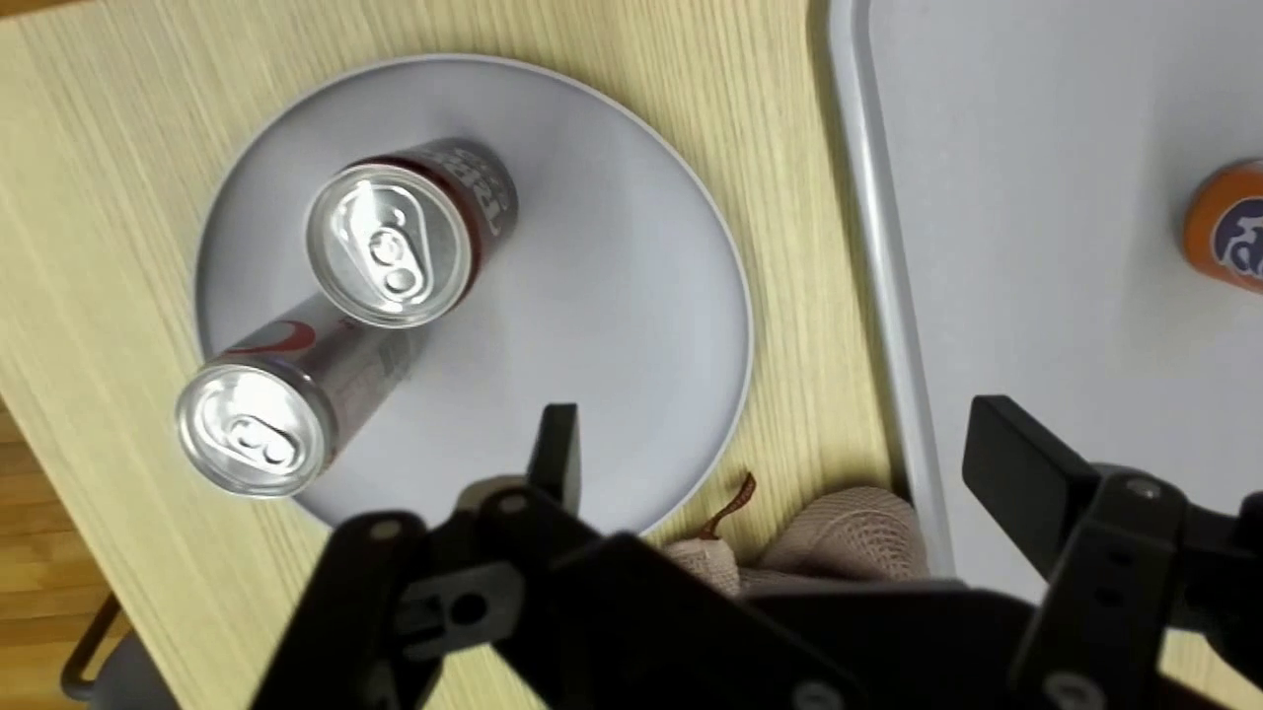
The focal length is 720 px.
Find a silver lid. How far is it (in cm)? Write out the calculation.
Position in the image: (388, 233)
Endpoints: (327, 184), (450, 308)
Size in pixels = sqrt((450 - 327)**2 + (308 - 184)**2) = 175 px
Actual size ~ 5.4 cm
Depth = focal length * actual size / size in pixels = 720 * 5.4 / 175 = 22.2 cm
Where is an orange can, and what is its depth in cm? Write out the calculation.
Position in the image: (1225, 213)
Endpoints: (1223, 169), (1223, 280)
Size in pixels = 280 - 169 = 111 px
Actual size ~ 5.0 cm
Depth = focal length * actual size / size in pixels = 720 * 5.0 / 111 = 32.4 cm
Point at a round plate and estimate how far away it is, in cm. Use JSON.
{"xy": [598, 321], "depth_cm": 35.5}
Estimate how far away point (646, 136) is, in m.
0.312
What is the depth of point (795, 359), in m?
0.367
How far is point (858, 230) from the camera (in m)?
0.344
